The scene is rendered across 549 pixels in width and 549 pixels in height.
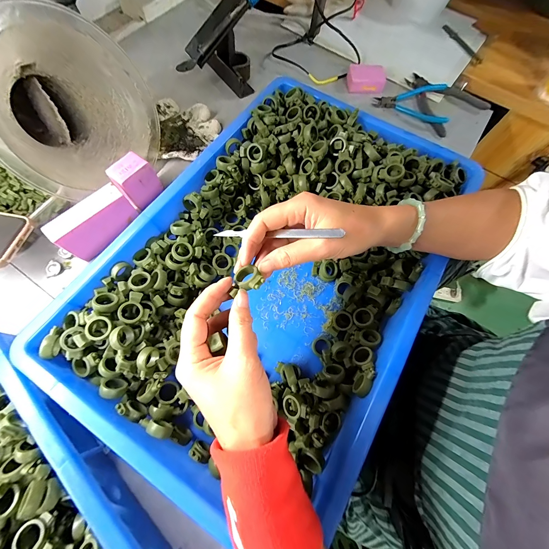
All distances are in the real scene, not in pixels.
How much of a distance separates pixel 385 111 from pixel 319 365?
542 millimetres

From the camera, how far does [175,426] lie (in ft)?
0.947

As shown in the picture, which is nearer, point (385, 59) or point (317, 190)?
point (317, 190)

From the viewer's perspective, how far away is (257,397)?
0.191m

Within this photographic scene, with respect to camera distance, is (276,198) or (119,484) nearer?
(119,484)

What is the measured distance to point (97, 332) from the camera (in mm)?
286

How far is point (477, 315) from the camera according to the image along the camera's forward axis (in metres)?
1.128

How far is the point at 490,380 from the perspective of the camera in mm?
247

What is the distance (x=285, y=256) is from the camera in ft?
0.764

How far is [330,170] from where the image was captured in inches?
14.83

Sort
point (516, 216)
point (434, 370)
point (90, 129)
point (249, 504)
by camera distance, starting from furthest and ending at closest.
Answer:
point (90, 129) → point (434, 370) → point (516, 216) → point (249, 504)

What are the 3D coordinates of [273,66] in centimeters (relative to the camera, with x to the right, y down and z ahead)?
(-0.3, -47.8, 57.4)

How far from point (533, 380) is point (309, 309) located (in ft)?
0.755

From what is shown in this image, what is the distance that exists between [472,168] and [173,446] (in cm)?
54.7

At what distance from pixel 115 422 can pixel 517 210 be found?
1.592 feet

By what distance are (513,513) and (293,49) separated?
81.8 cm

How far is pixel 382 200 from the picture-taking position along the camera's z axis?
357 millimetres

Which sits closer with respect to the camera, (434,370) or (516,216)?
(516,216)

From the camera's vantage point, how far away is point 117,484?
0.914 ft

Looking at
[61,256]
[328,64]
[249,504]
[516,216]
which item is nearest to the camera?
[249,504]

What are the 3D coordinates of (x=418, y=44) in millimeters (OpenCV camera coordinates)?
(350, -557, 606)

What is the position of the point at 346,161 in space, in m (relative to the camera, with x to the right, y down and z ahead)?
(0.106, -0.166, 0.367)

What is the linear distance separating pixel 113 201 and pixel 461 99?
0.719 m
